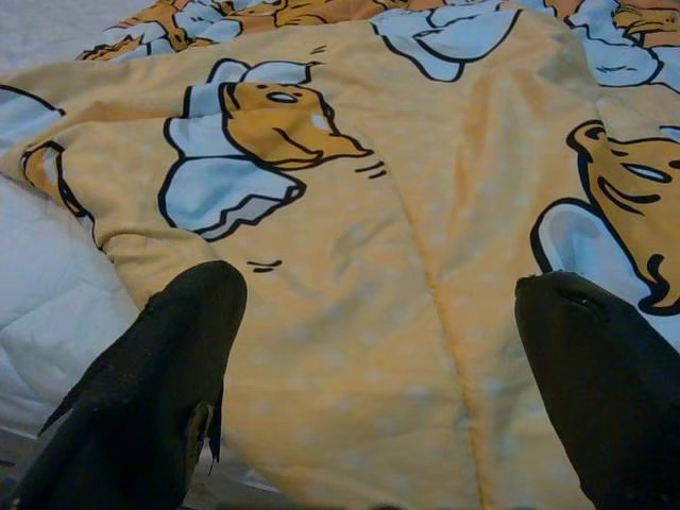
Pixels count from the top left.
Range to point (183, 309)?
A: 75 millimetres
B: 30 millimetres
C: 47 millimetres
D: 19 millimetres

A

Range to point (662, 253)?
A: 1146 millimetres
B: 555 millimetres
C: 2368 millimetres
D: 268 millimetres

D

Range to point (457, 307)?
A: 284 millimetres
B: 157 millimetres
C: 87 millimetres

A

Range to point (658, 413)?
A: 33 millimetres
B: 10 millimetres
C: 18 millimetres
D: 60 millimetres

D

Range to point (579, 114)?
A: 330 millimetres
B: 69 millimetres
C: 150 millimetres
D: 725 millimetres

A

